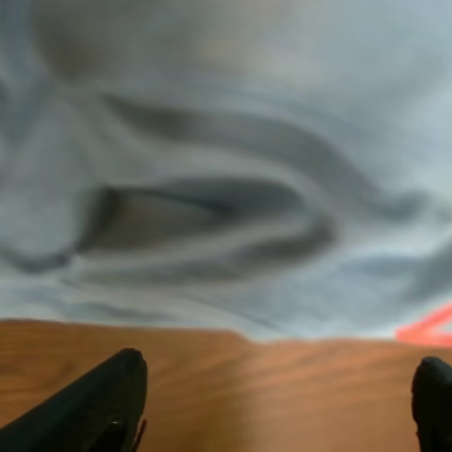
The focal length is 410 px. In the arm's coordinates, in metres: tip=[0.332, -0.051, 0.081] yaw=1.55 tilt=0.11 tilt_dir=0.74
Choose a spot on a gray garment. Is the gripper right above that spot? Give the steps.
Gray garment: pixel (221, 176)
Spot straight below the gripper: (266, 206)
Error right in the image ≈ -0.017 m
Error up in the image ≈ 0.013 m
Image right, in the arm's axes = (cos(yaw), sin(yaw)) = (cos(1.55), sin(1.55)) = (0.021, 1.000)
Image up, in the arm's axes = (-sin(yaw), cos(yaw)) = (-1.000, 0.021)
Move = error right * image right + error up * image up = -0.017 * (0.021, 1.000) + 0.013 * (-1.000, 0.021) = (-0.013, -0.017) m
Goal = tip + move = (0.332, -0.051) + (-0.013, -0.017) = (0.319, -0.068) m
Length of the move = sqrt((-0.013)^2 + (-0.017)^2) = 0.021 m
Lined up (within 0.02 m)? 0.021 >= 0.02, so no
